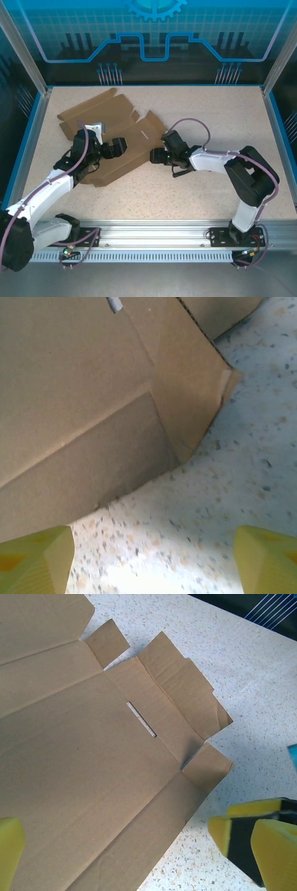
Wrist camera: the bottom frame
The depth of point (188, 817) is 290 mm.
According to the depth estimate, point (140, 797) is 269 mm from the camera.
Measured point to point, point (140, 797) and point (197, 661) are 276 mm apart.
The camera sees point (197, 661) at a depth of 429 mm.
